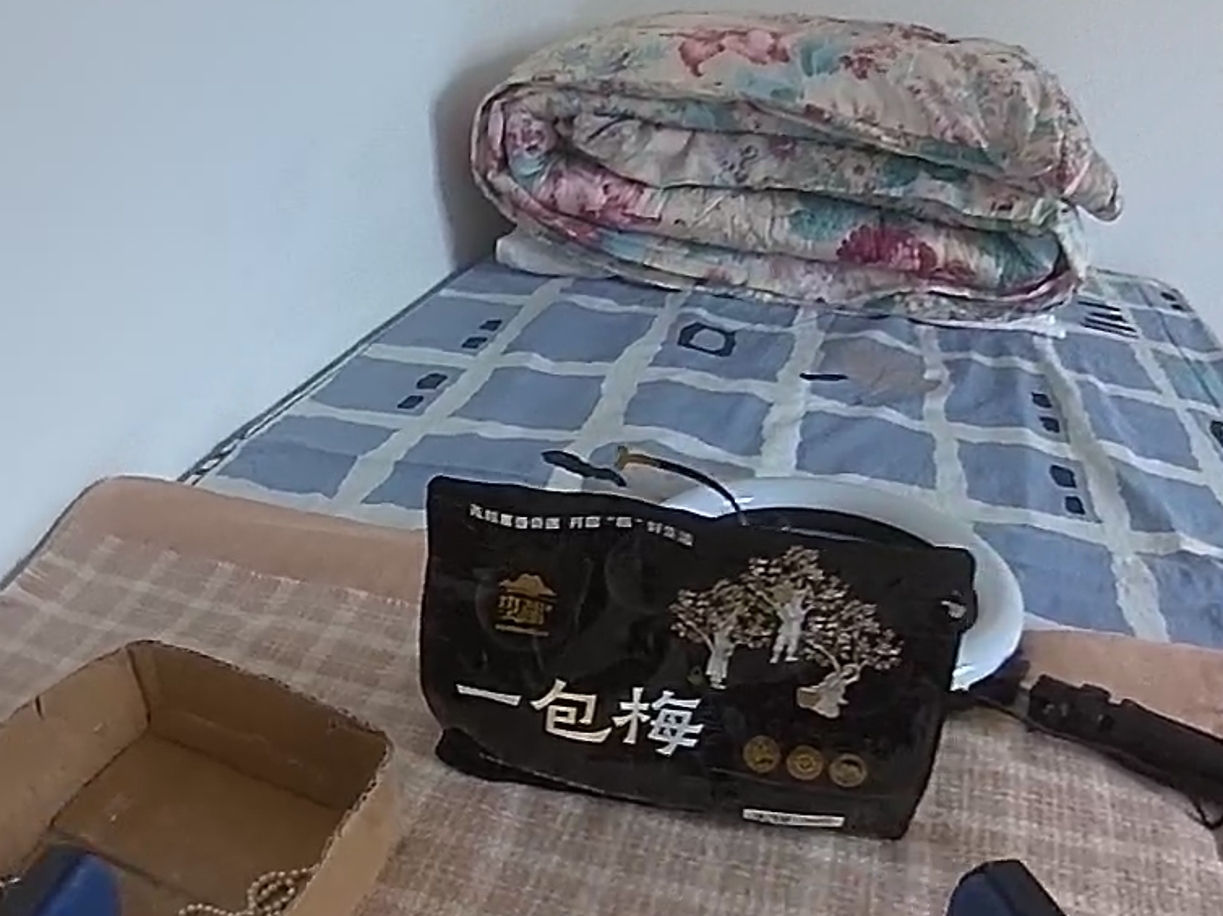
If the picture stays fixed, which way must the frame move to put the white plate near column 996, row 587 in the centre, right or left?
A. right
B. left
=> A
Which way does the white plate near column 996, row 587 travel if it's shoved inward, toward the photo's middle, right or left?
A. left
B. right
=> A
